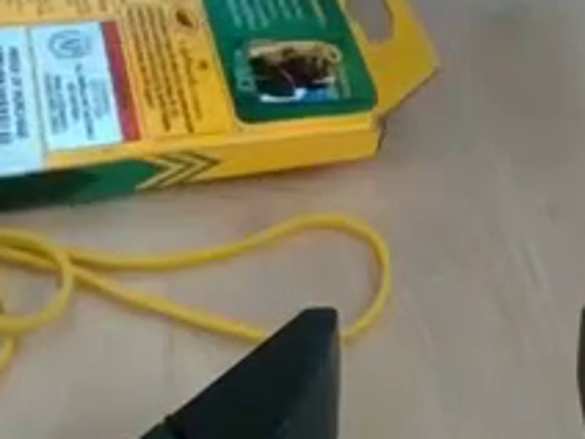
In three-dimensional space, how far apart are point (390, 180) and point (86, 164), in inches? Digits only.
2.9
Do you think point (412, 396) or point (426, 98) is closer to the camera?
point (412, 396)
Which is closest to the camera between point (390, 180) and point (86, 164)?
point (86, 164)
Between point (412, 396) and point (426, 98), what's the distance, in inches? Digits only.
3.4
